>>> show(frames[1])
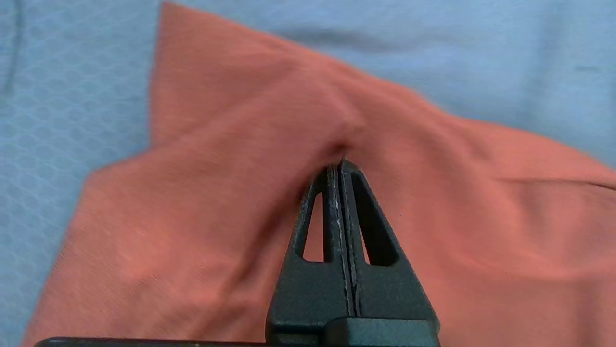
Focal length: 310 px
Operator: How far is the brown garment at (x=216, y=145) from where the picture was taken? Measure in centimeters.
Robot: About 13.3cm from the camera.
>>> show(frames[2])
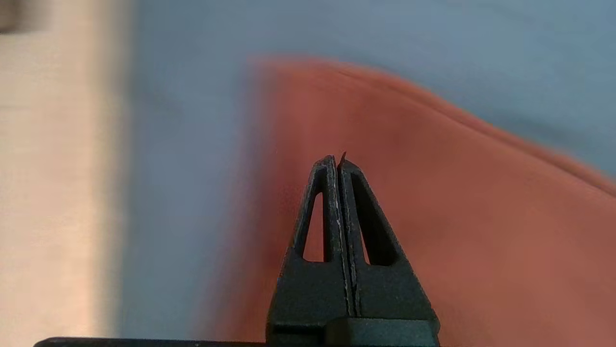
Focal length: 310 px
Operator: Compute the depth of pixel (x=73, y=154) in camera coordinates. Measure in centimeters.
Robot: 16.3cm.
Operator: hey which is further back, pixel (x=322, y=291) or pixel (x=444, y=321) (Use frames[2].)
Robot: Pixel (x=444, y=321), it's more distant.
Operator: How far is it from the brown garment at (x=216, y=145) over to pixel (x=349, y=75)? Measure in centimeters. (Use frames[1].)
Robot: I get 7.0cm.
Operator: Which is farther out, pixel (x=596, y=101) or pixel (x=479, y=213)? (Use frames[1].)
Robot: My answer is pixel (x=596, y=101).
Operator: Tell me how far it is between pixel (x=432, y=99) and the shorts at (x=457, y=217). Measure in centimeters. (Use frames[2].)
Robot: They're about 6.0cm apart.
